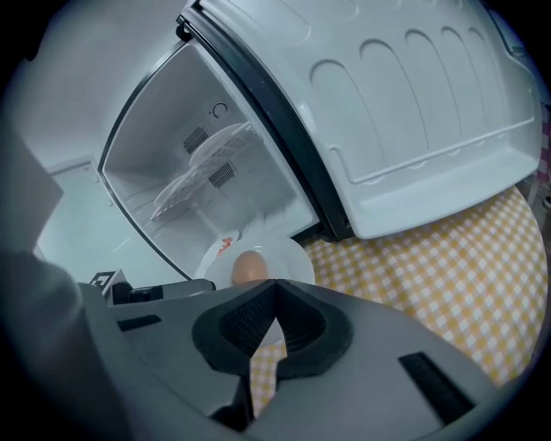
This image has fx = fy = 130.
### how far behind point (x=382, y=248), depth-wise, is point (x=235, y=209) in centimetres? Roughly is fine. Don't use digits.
Twenty-eight centimetres

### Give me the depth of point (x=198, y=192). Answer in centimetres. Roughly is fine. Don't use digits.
Forty-two centimetres

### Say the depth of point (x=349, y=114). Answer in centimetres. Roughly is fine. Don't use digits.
Ten centimetres

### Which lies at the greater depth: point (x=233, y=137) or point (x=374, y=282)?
Point (x=233, y=137)

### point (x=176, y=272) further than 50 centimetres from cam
No

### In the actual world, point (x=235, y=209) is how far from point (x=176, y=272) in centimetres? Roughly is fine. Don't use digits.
Twenty-eight centimetres

